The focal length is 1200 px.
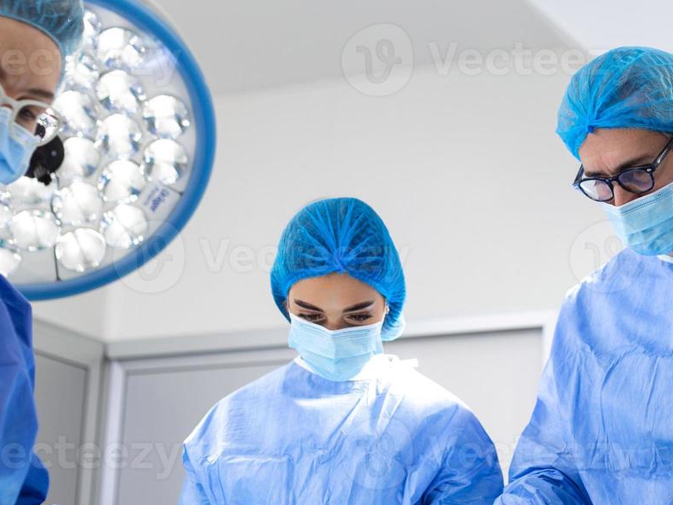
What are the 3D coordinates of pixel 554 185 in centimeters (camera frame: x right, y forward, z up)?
(69, 373, 21)

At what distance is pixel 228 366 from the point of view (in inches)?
162

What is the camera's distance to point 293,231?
7.61 ft

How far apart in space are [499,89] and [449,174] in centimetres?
33

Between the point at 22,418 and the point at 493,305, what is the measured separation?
2325 millimetres

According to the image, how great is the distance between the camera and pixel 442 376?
148 inches

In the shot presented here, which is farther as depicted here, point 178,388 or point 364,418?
point 178,388

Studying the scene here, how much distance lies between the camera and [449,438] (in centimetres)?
214

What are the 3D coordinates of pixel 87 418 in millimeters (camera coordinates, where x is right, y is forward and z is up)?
(-870, 4277, -583)

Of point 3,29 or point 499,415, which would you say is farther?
point 499,415

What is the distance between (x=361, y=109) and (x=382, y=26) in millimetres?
356

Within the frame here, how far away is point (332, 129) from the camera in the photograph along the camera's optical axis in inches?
167

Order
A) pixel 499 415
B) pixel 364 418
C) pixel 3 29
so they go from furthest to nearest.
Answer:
pixel 499 415 > pixel 364 418 > pixel 3 29

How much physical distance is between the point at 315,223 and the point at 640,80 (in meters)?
0.73

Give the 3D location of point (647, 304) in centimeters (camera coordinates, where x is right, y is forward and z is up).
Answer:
(49, 186, -8)

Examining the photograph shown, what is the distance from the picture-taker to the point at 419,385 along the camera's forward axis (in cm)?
231

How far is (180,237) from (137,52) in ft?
8.63

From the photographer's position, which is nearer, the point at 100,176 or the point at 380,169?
the point at 100,176

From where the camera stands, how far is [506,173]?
3843 millimetres

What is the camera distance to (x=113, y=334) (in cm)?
441

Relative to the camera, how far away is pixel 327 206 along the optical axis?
2.33m

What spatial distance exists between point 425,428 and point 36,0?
1.03 meters

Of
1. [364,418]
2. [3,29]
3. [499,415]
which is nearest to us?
[3,29]
